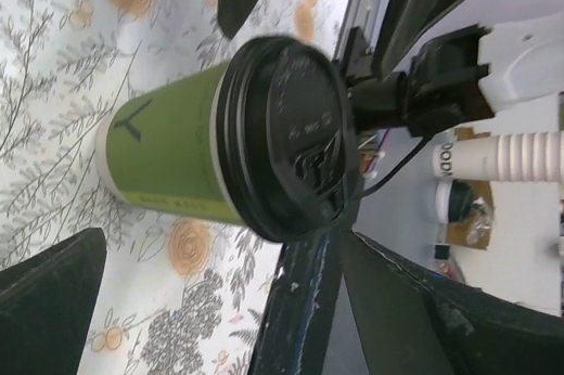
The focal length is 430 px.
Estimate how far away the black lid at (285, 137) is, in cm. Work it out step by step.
Actual size ~ 8.0 cm
Endpoints: (267, 37), (304, 237)
Apparent size = sqrt((304 - 267)**2 + (237 - 37)**2) = 203 px
Depth = focal length * actual size / apparent size = 430 * 8.0 / 203 = 16.9 cm
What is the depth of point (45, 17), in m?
0.211
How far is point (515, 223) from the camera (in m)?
2.156
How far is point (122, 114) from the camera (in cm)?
22.1
